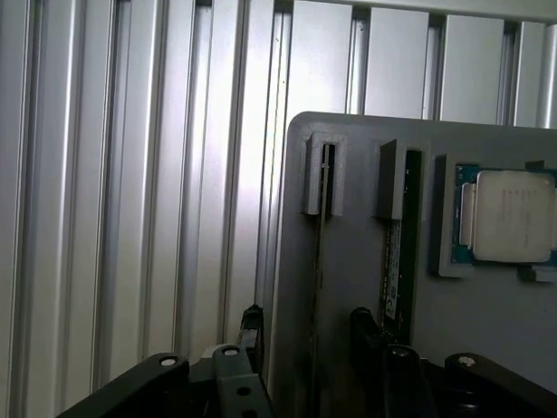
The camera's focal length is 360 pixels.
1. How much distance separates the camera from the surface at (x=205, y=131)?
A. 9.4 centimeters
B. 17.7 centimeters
B
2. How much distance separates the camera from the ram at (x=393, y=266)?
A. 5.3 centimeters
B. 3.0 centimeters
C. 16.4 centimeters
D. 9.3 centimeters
C
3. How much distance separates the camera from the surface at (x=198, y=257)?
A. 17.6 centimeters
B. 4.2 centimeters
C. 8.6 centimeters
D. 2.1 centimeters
A
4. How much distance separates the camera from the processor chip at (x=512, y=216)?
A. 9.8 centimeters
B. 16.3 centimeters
B
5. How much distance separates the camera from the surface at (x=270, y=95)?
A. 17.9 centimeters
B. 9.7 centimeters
A
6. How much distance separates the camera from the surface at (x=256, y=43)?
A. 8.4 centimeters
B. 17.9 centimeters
B
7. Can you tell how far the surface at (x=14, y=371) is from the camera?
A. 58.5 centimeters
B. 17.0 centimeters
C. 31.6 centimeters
B
